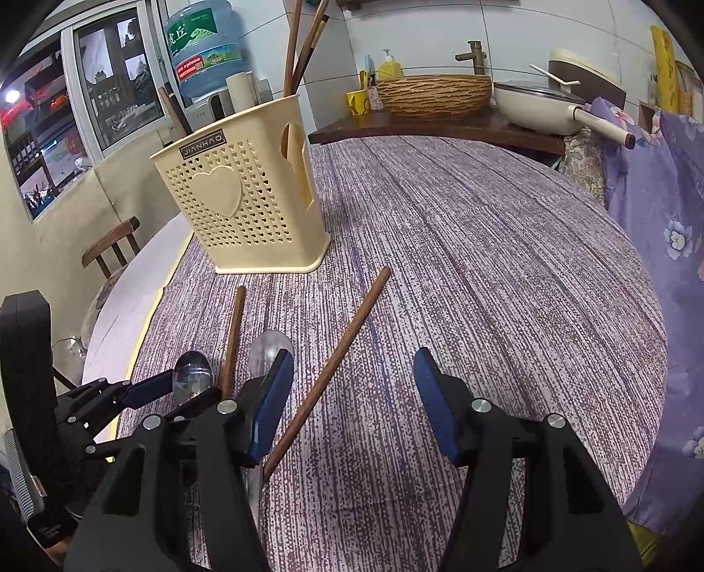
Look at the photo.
**What distance separates the spot at pixel <425, 232> from the spot at pixel <530, 285>?
[A] 12 cm
[B] 21 cm
[C] 37 cm
[D] 65 cm**
A

**camera to the spot at pixel <378, 187> distance pls
[A] 35 cm
[B] 67 cm
[C] 128 cm**
A

**Tell me the distance between the camera and the spot at pixel <417, 180>.
[A] 71 cm
[B] 18 cm
[C] 35 cm
[D] 141 cm**
C

**The spot at pixel <152, 137> — depth?
[A] 70 cm
[B] 33 cm
[C] 16 cm**
A

**Farther one, the spot at pixel <425, 232> or the spot at pixel <530, 285>?
[A] the spot at pixel <530, 285>
[B] the spot at pixel <425, 232>**
B

**What distance is the spot at pixel <529, 290> from the camera at?
[A] 26 cm
[B] 18 cm**
B

